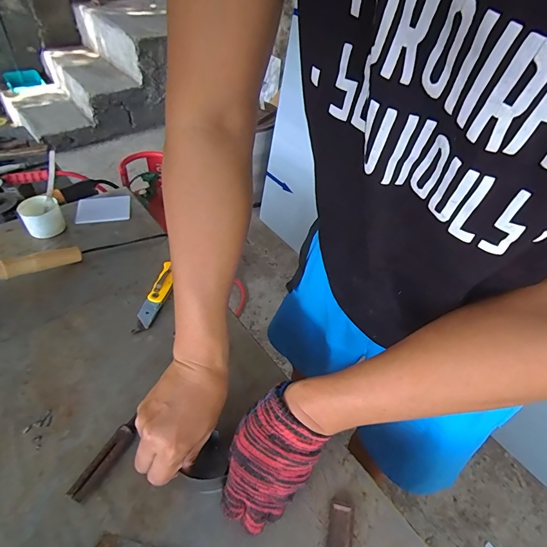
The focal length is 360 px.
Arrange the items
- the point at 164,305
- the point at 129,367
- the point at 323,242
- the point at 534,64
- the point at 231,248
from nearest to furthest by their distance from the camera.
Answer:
the point at 534,64
the point at 231,248
the point at 323,242
the point at 129,367
the point at 164,305

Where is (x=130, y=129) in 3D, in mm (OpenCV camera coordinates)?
(-1030, -1039, 2587)

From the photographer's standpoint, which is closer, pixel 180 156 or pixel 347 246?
pixel 180 156

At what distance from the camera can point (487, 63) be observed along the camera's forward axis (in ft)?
0.520

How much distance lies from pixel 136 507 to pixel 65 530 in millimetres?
69

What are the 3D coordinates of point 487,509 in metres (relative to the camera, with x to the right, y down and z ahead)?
(0.634, 0.701, 1.061)

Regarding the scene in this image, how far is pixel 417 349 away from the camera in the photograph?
0.972 feet

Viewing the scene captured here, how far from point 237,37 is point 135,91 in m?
2.672

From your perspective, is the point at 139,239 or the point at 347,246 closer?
the point at 347,246

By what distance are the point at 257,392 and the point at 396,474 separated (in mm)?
317

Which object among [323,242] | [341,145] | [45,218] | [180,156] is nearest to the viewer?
[341,145]

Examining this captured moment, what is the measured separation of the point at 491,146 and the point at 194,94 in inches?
8.73

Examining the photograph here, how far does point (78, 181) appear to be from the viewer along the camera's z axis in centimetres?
100.8

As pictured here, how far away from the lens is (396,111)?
0.206m

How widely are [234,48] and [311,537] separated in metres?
0.464

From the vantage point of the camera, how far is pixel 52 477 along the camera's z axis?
1.316 ft

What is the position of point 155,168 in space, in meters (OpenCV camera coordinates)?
(-0.438, -0.388, 1.327)

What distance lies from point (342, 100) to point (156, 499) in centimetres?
43.5

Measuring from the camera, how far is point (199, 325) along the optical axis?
14.01 inches

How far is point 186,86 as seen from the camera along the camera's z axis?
290 mm

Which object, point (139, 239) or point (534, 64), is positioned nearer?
point (534, 64)

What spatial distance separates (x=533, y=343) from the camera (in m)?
0.237

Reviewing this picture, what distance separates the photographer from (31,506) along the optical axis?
14.97 inches
